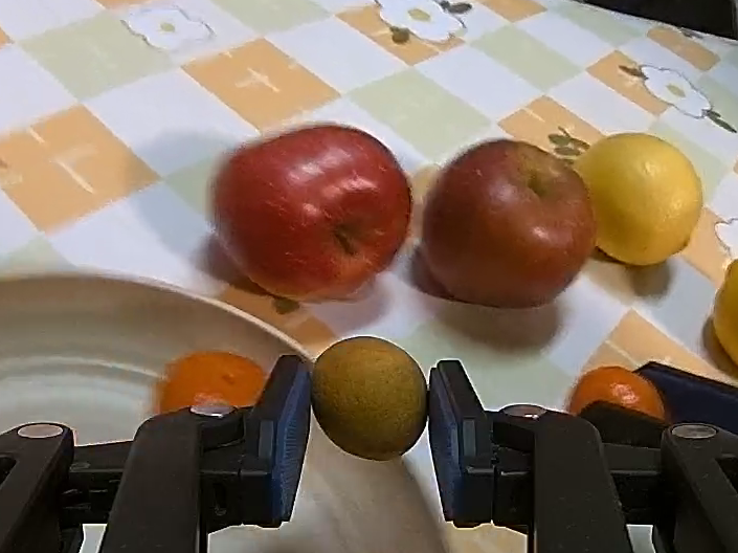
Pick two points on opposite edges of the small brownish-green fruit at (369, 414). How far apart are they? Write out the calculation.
True size: about 2.4 cm
Endpoints: (369, 337), (369, 459)
Apparent size = 459 - 337 = 122 px
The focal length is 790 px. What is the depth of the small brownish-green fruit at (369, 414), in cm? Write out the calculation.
Distance from the camera = focal length * true size / apparent size = 790 * 2.4 / 122 = 15.5 cm
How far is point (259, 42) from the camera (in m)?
0.391
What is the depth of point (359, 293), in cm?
29.0
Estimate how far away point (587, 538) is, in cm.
7.3
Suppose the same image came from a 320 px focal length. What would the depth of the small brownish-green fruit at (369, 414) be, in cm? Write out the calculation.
Distance from the camera = focal length * true size / apparent size = 320 * 2.4 / 122 = 6.3 cm
